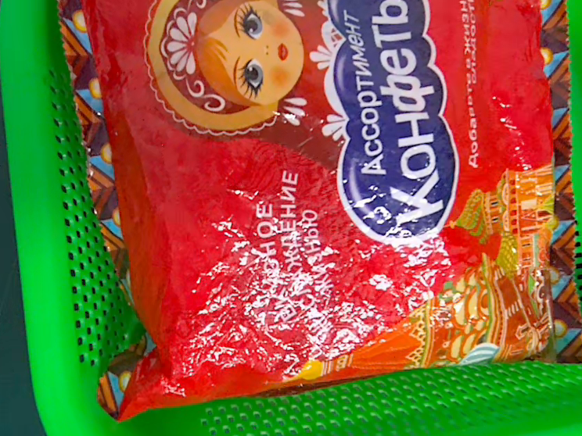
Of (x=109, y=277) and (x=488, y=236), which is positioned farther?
(x=488, y=236)

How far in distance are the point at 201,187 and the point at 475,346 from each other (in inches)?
5.69

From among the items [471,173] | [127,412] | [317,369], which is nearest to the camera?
[127,412]

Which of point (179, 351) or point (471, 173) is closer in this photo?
point (179, 351)

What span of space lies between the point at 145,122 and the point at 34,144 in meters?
0.046

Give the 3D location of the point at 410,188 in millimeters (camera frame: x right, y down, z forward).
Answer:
(50, -10, 240)

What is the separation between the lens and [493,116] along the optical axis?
0.854 feet

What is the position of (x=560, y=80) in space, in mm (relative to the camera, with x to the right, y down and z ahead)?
(127, -59, 279)

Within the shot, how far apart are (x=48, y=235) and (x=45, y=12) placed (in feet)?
0.289

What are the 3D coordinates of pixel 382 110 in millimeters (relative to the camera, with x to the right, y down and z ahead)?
(38, -42, 242)

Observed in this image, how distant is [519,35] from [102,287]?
22.1cm

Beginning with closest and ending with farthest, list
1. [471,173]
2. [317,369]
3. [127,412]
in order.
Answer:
[127,412] < [317,369] < [471,173]

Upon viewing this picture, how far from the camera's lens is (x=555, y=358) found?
27.6 centimetres

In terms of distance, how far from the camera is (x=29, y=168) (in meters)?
0.205

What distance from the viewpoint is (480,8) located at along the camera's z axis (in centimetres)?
26.7

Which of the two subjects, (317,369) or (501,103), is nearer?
(317,369)

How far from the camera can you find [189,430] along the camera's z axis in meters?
0.234

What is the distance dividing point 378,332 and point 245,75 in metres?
0.117

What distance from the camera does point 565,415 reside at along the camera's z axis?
25.4cm

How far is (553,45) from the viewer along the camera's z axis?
28.0 cm

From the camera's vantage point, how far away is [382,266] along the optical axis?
0.233m

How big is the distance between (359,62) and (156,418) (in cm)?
17.6

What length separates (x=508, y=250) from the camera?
257 mm
